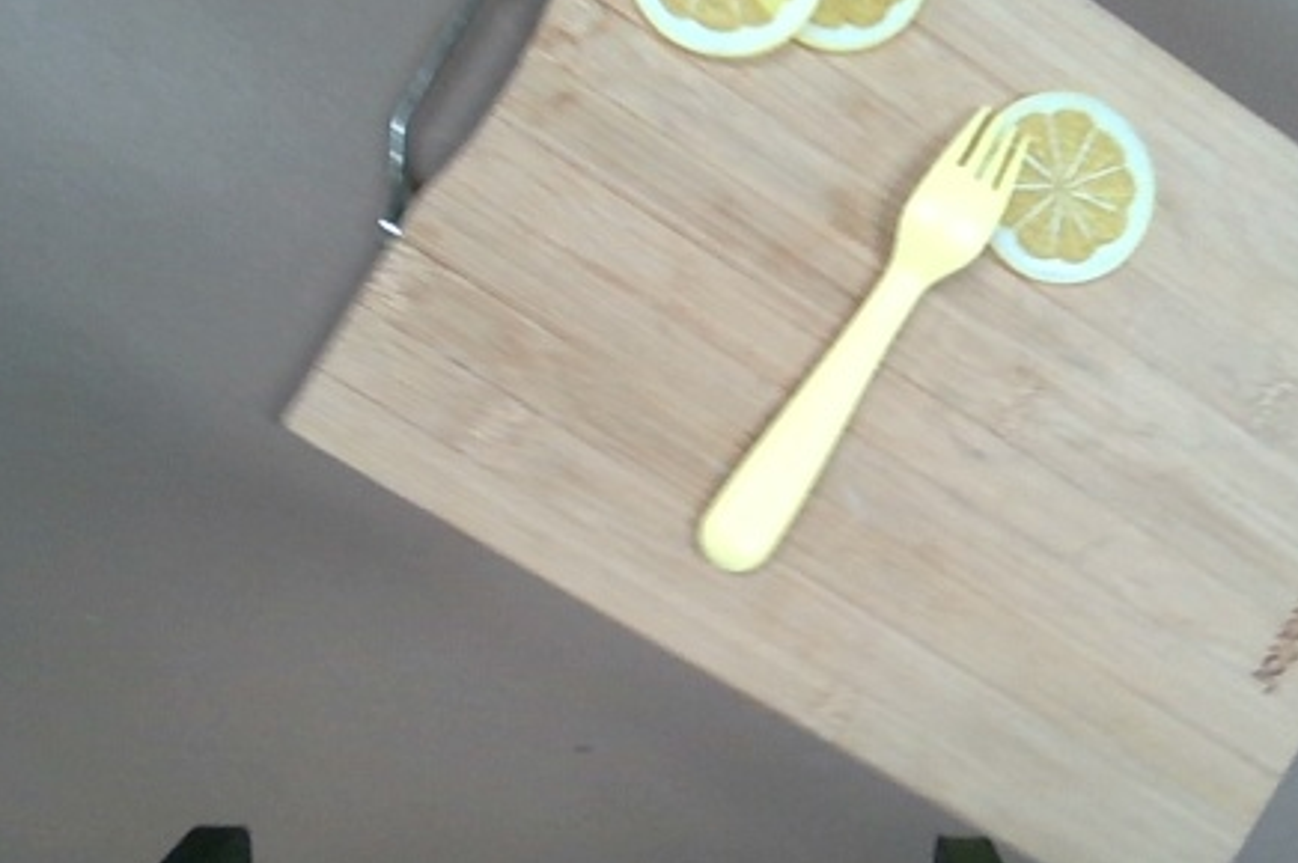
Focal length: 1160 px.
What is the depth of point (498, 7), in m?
0.35
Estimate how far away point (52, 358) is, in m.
0.34
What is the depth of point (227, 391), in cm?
34.7
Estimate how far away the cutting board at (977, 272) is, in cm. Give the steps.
Actual span ~ 23.6 cm
Edges: (730, 686), (1125, 27)
Span in the image = sqrt((1125 - 730)**2 + (686 - 27)**2) = 768 px
Depth = focal length * actual span / span in the image = 1160 * 23.6 / 768 = 35.6 cm
